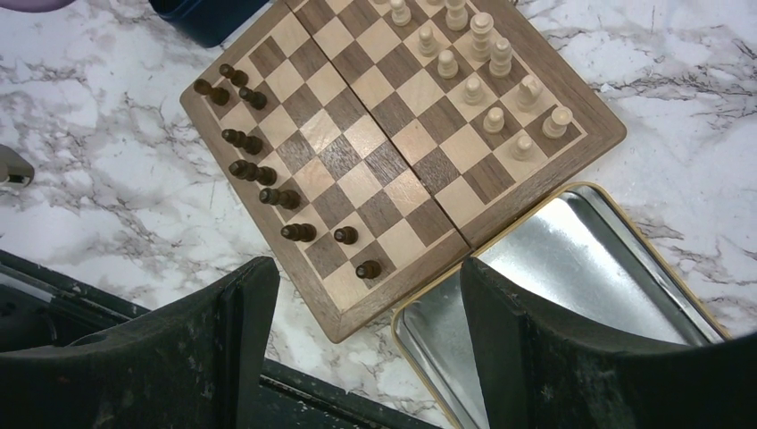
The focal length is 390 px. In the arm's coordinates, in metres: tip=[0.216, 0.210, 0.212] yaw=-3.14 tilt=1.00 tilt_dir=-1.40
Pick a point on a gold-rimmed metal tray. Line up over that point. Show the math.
Gold-rimmed metal tray: at (574, 252)
Where the gripper would land: (430, 262)
Error right in the image: about 0.112 m
Error up in the image: about 0.007 m
Image right, in the arm's axes = (cos(yaw), sin(yaw)) = (cos(-3.14), sin(-3.14)) = (-1.000, -0.002)
Image up, in the arm's axes = (-sin(yaw), cos(yaw)) = (0.002, -1.000)
Move = error right * image right + error up * image up = 0.112 * (-1.000, -0.002) + 0.007 * (0.002, -1.000) = (-0.112, -0.007) m
Target = tip + move = (0.216, 0.210) + (-0.112, -0.007) = (0.104, 0.203) m
Length of the move = sqrt((-0.112)^2 + (-0.007)^2) = 0.112 m
Lined up before moving (within 0.02 m)? 0.112 >= 0.02, so no
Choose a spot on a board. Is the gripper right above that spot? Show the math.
Board: at (379, 147)
Where the gripper would land: (430, 262)
Error right in the image: about -0.040 m
Error up in the image: about 0.097 m
Image right, in the arm's axes = (cos(yaw), sin(yaw)) = (cos(-3.14), sin(-3.14)) = (-1.000, -0.002)
Image up, in the arm's axes = (-sin(yaw), cos(yaw)) = (0.002, -1.000)
Move = error right * image right + error up * image up = -0.040 * (-1.000, -0.002) + 0.097 * (0.002, -1.000) = (0.040, -0.097) m
Target = tip + move = (0.216, 0.210) + (0.040, -0.097) = (0.256, 0.113) m
Length of the move = sqrt(0.040^2 + (-0.097)^2) = 0.105 m
Lined up (within 0.02 m)? 0.105 >= 0.02, so no
